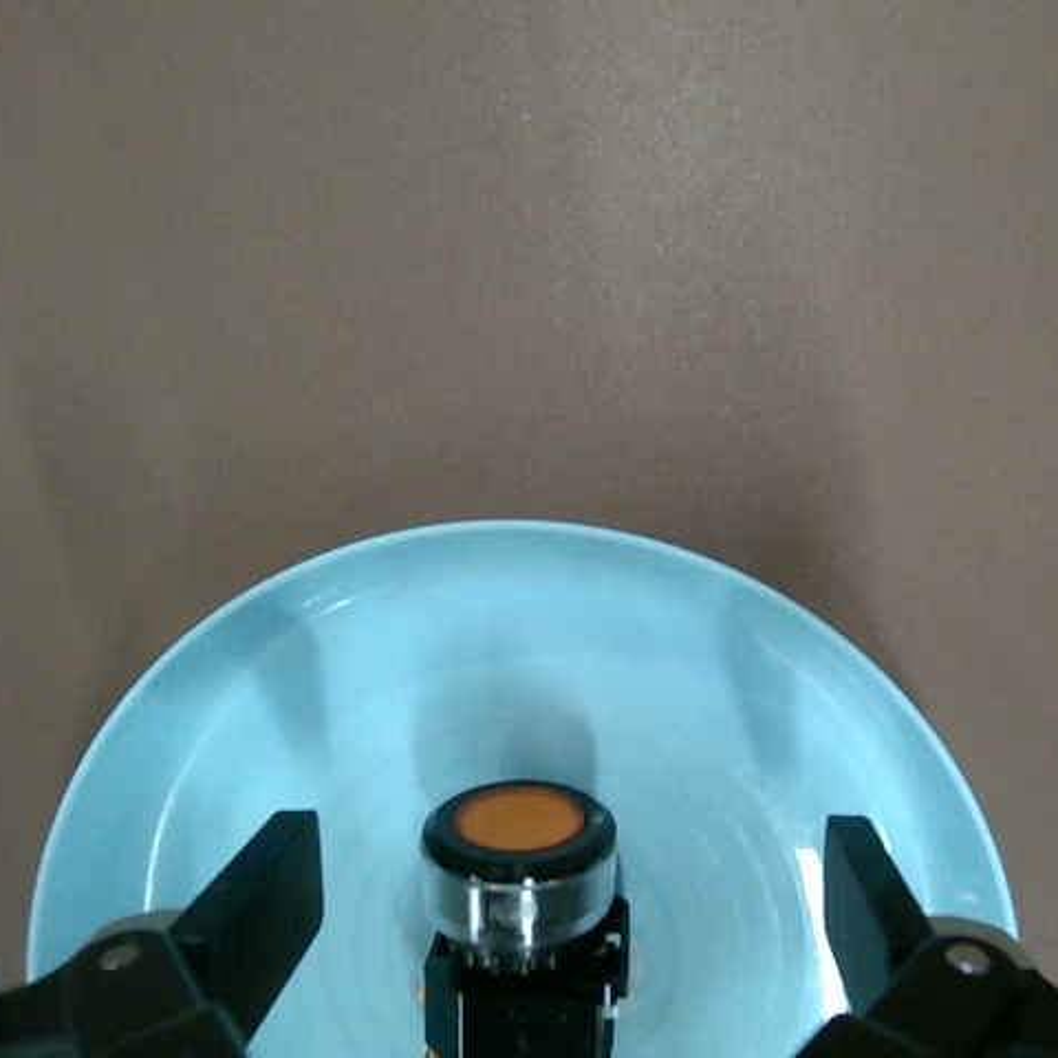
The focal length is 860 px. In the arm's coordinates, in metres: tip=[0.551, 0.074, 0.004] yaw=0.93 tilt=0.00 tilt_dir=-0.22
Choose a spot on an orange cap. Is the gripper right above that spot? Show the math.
Orange cap: pixel (521, 827)
Spot straight below the gripper: (572, 861)
Gap right in the picture ~ -0.009 m
Gap up in the picture ~ 0.012 m
Picture right, in the arm's axes = (cos(yaw), sin(yaw)) = (cos(0.93), sin(0.93)) = (0.598, 0.802)
Picture up, in the arm's axes = (-sin(yaw), cos(yaw)) = (-0.802, 0.598)
Move = gap right * picture right + gap up * picture up = -0.009 * (0.598, 0.802) + 0.012 * (-0.802, 0.598) = (-0.015, 0.000) m
New position = tip + move = (0.551, 0.074) + (-0.015, 0.000) = (0.536, 0.074) m
Length of the move = sqrt((-0.015)**2 + 0.000**2) = 0.015 m
Lined up (within 0.02 m)? 0.015 < 0.02, so yes
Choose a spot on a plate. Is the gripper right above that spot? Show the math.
Plate: pixel (578, 629)
Spot straight below the gripper: (572, 861)
Gap right in the picture ~ 0.002 m
Gap up in the picture ~ 0.044 m
Picture right, in the arm's axes = (cos(yaw), sin(yaw)) = (cos(0.93), sin(0.93)) = (0.598, 0.802)
Picture up, in the arm's axes = (-sin(yaw), cos(yaw)) = (-0.802, 0.598)
Move = gap right * picture right + gap up * picture up = 0.002 * (0.598, 0.802) + 0.044 * (-0.802, 0.598) = (-0.034, 0.028) m
New position = tip + move = (0.551, 0.074) + (-0.034, 0.028) = (0.517, 0.102) m
Length of the move = sqrt((-0.034)**2 + 0.028**2) = 0.044 m
Lined up (within 0.02 m)? 0.044 >= 0.02, so no
